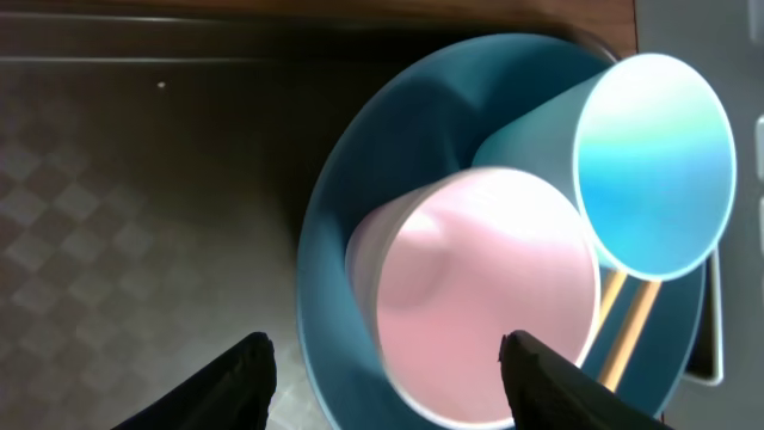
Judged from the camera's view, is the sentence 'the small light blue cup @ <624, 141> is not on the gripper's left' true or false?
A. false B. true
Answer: B. true
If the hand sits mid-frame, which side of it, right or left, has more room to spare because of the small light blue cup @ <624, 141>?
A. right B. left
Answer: B. left
